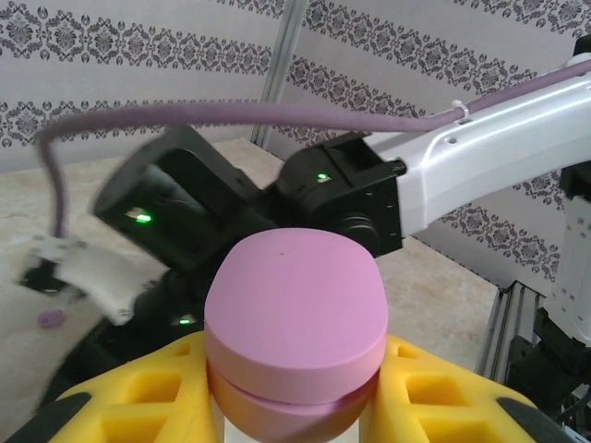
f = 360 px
Operator: Find the true width of the pink case at 295,314. (Unit: millimeters) Tell me briefly.
Robot: My estimate is 36 mm.
